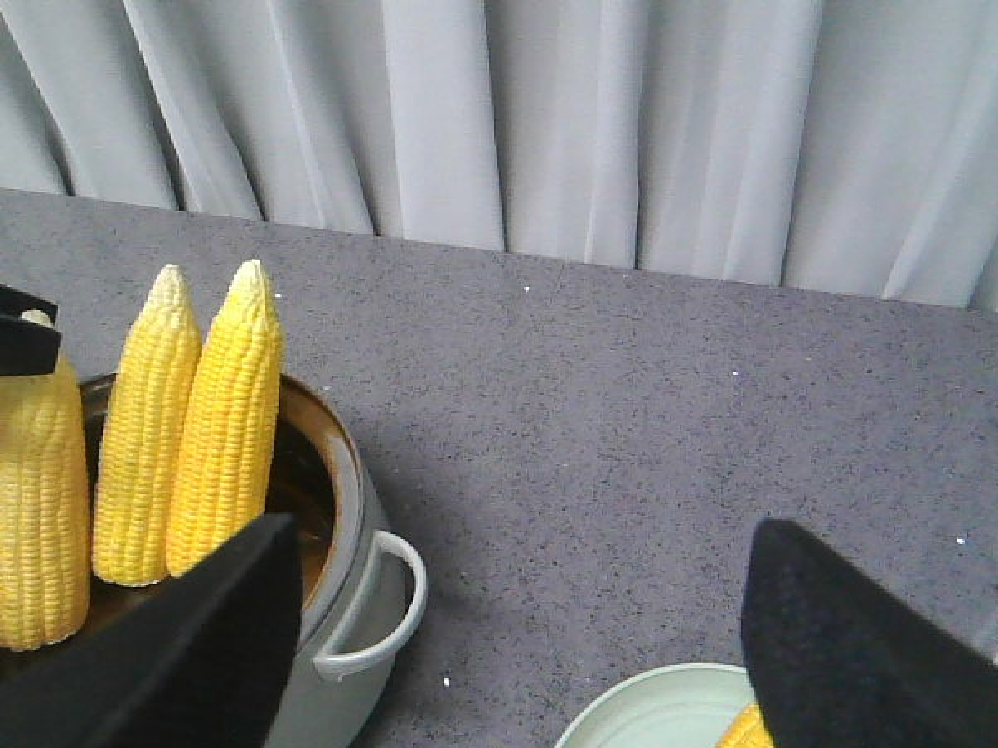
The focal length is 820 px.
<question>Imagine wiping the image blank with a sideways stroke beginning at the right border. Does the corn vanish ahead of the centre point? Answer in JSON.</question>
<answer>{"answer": "no"}</answer>
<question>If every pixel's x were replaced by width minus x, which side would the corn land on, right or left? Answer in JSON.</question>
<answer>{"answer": "right"}</answer>
